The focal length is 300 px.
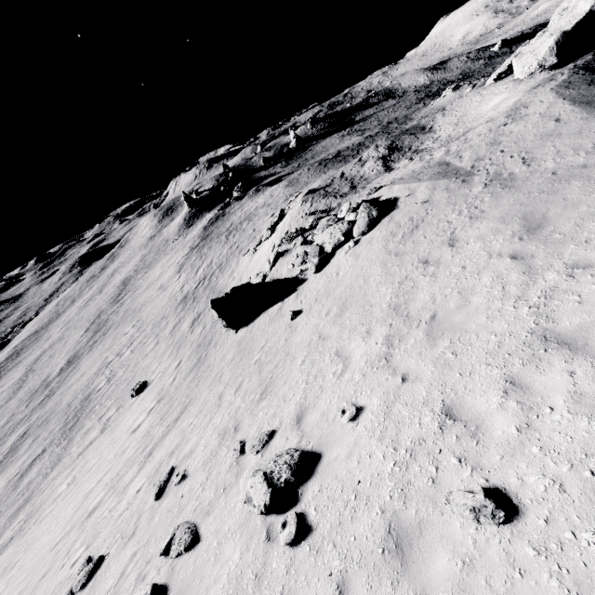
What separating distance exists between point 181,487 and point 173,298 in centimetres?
2825

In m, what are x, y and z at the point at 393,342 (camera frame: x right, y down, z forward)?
(2.52, 1.18, 7.79)

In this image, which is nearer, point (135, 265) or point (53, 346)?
point (53, 346)

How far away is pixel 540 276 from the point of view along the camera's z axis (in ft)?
21.5

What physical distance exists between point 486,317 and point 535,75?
61.8 ft

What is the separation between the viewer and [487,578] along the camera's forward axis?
3355mm

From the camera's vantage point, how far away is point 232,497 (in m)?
7.35

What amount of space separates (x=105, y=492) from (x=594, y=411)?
1687cm

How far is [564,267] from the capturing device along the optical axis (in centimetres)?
634

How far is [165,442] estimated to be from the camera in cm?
1292

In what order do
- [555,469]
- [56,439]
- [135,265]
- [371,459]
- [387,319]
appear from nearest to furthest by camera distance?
1. [555,469]
2. [371,459]
3. [387,319]
4. [56,439]
5. [135,265]

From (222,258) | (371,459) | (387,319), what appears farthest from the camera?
(222,258)

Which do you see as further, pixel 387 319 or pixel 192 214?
pixel 192 214

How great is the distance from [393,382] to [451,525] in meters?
2.99

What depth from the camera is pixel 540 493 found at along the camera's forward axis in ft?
11.9

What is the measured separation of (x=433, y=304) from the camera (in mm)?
8008

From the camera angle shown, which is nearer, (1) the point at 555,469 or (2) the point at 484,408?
(1) the point at 555,469

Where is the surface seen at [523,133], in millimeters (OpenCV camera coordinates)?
(8477, -6145, 11141)

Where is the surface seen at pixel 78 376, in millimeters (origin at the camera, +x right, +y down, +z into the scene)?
(-24953, 9059, 33906)

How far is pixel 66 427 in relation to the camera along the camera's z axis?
85.4 feet

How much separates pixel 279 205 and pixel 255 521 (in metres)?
36.1

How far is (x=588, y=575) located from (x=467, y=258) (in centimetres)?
705

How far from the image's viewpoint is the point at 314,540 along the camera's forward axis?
5.12 m
